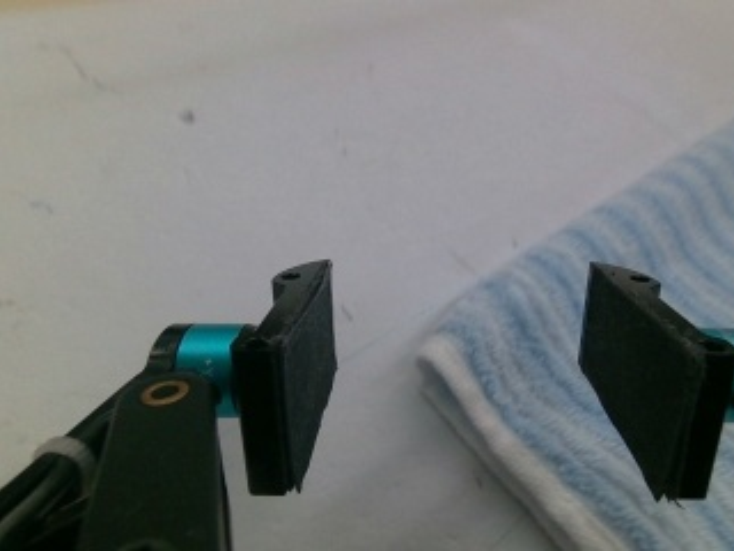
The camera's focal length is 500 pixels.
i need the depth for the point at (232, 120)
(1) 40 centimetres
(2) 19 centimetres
2
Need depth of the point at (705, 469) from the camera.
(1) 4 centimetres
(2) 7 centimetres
2
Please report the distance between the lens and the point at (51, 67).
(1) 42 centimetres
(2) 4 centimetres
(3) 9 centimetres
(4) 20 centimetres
4
